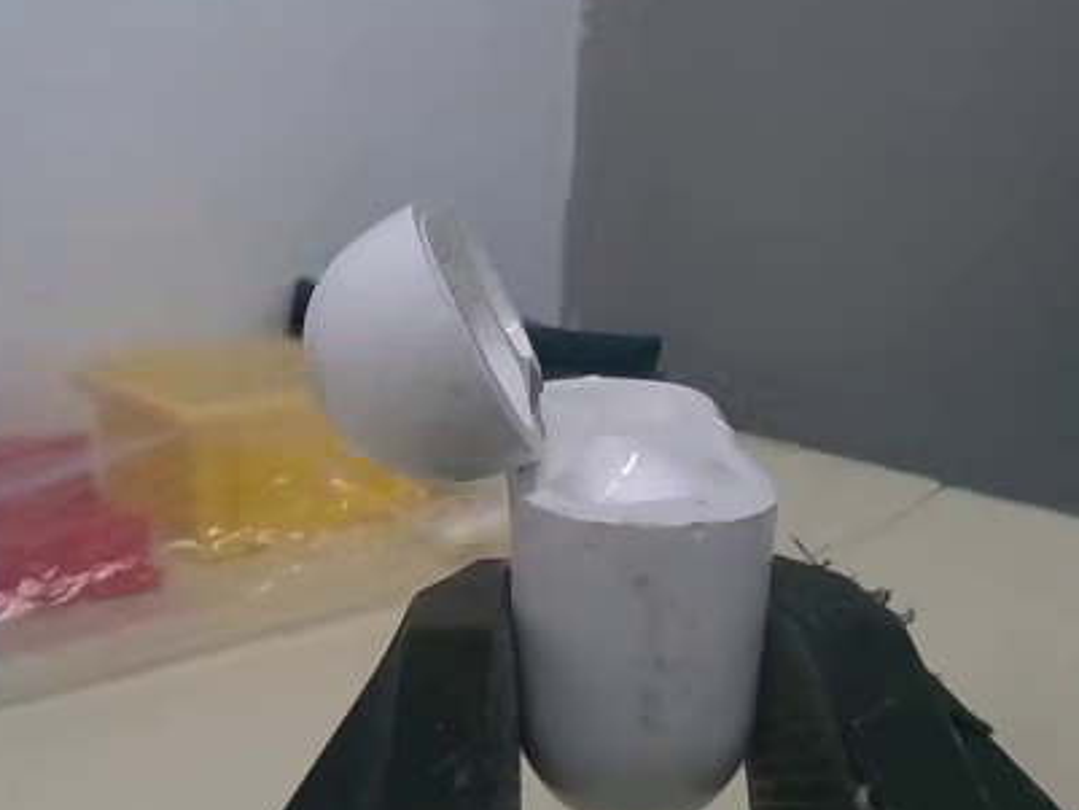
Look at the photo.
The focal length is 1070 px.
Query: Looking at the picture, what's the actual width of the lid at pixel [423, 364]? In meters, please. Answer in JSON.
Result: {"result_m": 0.016}
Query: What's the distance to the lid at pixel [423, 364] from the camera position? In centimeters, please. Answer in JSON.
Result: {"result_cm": 7.4}
